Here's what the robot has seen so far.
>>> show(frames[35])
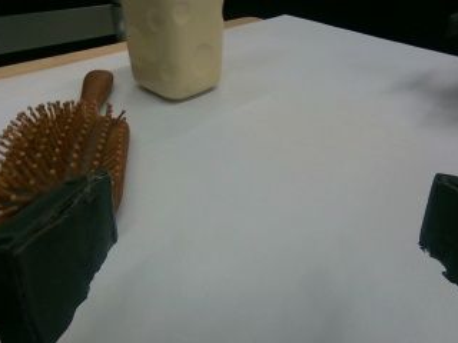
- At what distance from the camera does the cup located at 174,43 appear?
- 0.290 m
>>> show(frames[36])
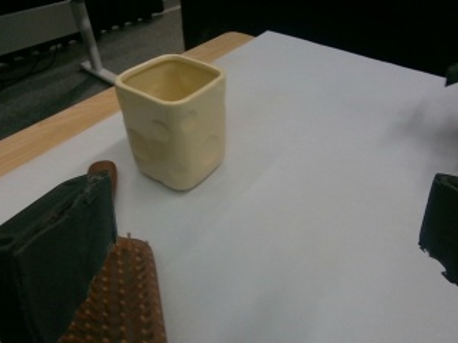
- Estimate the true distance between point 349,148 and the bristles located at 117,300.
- 0.311 m
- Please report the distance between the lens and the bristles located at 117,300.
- 0.220 m
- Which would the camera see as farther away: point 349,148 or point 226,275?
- point 349,148
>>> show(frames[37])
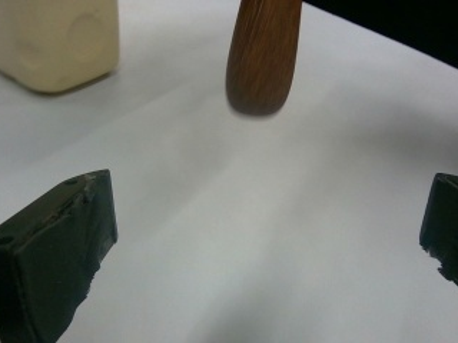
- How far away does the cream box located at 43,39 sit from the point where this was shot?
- 0.201 m
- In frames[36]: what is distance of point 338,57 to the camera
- 0.585 m
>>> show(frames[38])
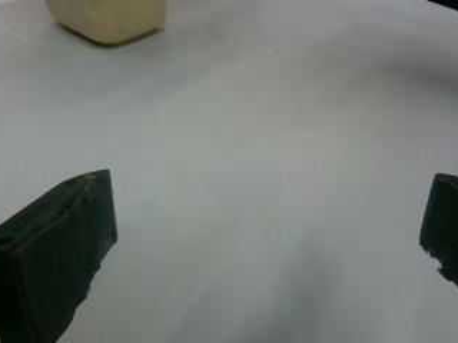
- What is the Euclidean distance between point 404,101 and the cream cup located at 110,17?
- 0.258 m
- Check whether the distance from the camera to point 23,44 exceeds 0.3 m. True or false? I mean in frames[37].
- false
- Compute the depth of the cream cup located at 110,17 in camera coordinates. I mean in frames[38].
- 0.243 m
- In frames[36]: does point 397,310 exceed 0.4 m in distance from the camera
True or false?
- false
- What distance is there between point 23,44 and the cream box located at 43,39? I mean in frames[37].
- 0.014 m
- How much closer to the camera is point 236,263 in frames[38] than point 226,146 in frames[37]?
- 0.089 m
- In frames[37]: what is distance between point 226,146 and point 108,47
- 0.122 m
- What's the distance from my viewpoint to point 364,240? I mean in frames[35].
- 0.198 m
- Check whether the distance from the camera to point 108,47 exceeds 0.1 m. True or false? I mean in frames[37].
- true
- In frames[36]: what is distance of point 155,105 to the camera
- 0.259 m
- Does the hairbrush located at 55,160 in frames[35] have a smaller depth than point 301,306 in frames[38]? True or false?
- false
